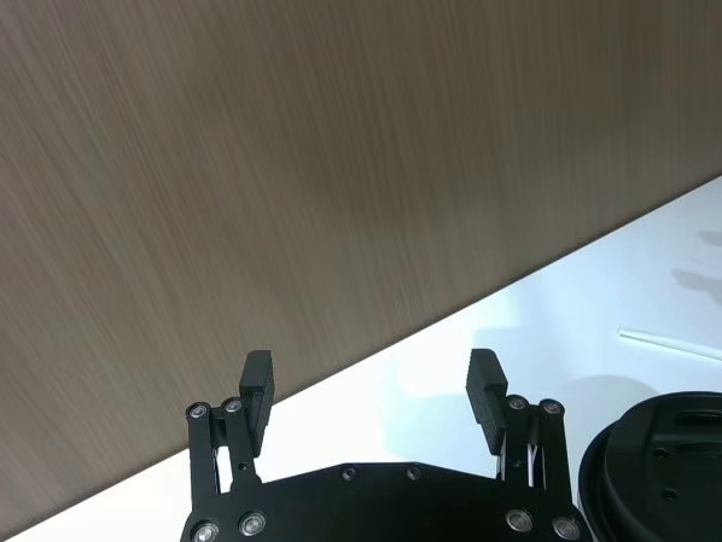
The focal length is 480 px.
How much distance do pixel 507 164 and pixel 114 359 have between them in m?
0.38

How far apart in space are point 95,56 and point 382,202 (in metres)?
0.23

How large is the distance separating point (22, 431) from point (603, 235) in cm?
57.7

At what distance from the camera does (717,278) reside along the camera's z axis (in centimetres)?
41.7

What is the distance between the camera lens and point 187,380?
0.38 metres

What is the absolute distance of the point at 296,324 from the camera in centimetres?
40.3

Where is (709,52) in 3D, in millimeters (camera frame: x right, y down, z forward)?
(383, -240, 521)

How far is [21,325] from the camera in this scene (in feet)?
1.02

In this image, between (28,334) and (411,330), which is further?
(411,330)

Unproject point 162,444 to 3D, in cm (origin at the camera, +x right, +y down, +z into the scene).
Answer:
(-16.2, 14.2, 38.3)

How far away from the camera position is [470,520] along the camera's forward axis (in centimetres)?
11.9

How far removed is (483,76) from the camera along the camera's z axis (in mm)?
410

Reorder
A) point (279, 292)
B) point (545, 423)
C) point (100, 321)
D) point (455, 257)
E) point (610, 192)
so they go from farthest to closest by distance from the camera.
point (610, 192) > point (455, 257) > point (279, 292) > point (100, 321) > point (545, 423)

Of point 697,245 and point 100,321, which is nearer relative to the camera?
point 100,321

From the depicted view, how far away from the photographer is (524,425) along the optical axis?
0.509ft

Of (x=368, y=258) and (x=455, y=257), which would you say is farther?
(x=455, y=257)

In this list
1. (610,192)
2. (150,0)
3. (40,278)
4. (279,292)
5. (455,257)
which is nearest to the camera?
(150,0)

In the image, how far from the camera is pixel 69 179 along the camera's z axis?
0.30 metres

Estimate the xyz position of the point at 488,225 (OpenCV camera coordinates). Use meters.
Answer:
(0.124, -0.045, 0.463)

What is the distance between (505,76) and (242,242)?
0.27 m

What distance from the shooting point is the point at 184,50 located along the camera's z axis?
0.997 ft

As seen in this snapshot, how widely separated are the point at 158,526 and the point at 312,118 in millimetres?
315

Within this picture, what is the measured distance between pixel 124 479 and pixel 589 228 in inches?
20.30
